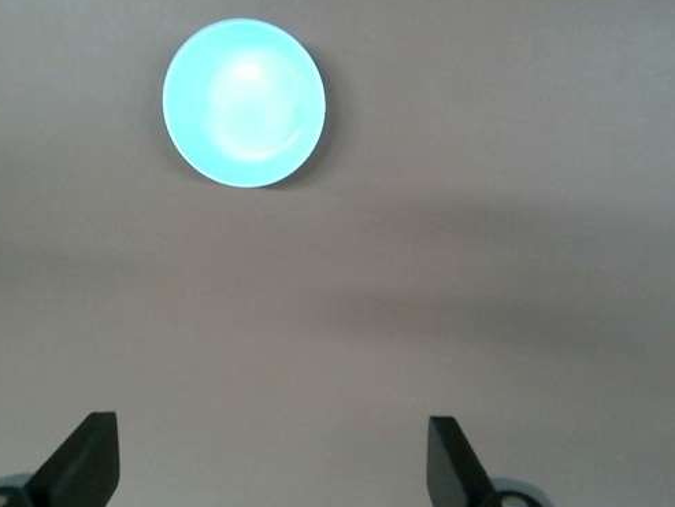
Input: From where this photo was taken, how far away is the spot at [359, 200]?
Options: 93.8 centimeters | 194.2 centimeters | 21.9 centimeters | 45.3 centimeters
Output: 45.3 centimeters
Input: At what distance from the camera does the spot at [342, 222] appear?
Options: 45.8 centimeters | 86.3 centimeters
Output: 45.8 centimeters
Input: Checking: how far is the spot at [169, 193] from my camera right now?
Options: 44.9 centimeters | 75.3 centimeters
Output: 44.9 centimeters
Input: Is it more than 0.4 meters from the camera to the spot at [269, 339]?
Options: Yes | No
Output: Yes
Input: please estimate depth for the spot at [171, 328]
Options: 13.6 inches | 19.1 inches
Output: 19.1 inches
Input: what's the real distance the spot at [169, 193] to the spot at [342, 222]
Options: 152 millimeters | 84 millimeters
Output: 152 millimeters
